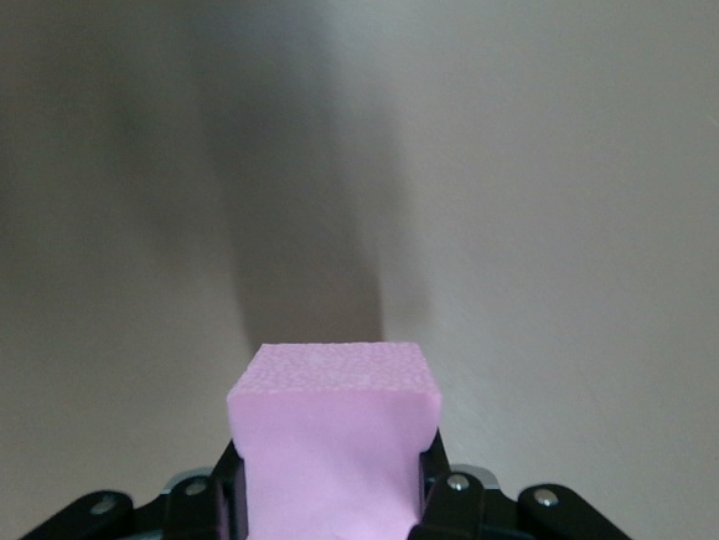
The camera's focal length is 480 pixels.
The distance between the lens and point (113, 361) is 24.5 centimetres.
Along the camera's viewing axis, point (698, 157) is 23.9 centimetres out.
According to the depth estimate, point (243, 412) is 13.1 centimetres from the camera.
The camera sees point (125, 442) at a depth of 24.7 centimetres.
